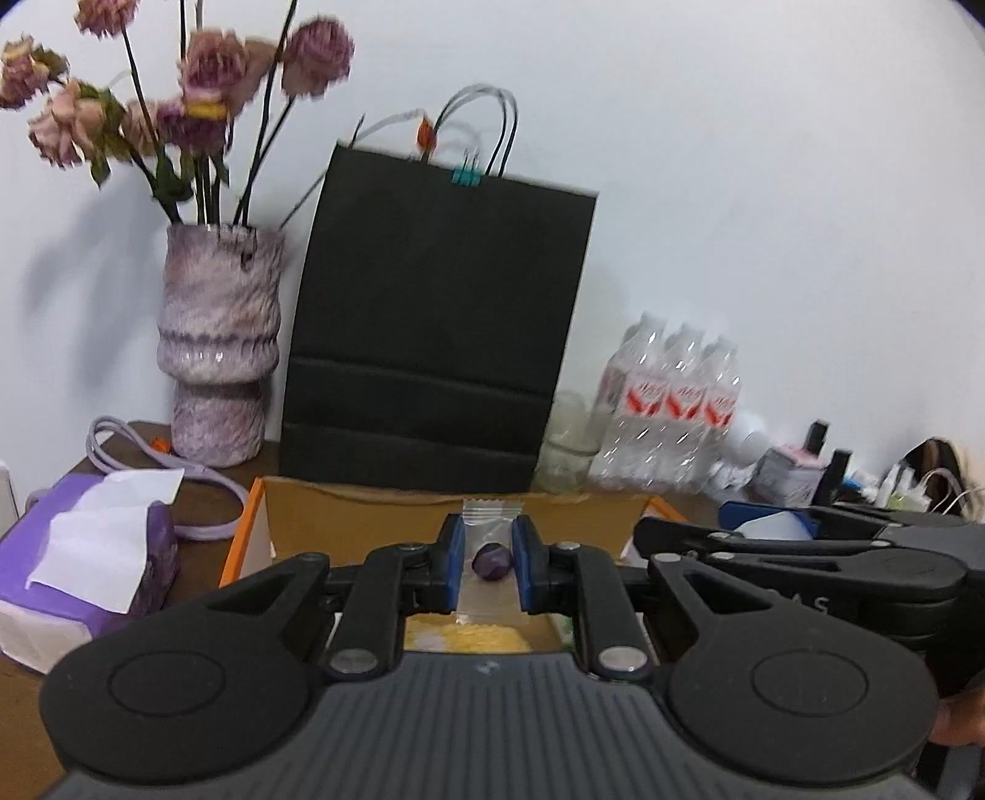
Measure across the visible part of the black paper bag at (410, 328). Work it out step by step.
True size ≈ 25.1 cm
Edges: (297, 305), (562, 360)
Apparent size = sqrt((562 - 297)^2 + (360 - 305)^2) = 271 px
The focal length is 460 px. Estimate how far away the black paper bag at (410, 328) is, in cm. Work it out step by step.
Distance = focal length * true size / apparent size = 460 * 25.1 / 271 = 42.6 cm
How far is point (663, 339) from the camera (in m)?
0.576
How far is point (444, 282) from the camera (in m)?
0.406
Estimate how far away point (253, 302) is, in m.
0.378
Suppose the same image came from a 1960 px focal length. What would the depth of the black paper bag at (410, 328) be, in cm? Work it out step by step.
Distance = focal length * true size / apparent size = 1960 * 25.1 / 271 = 181.5 cm
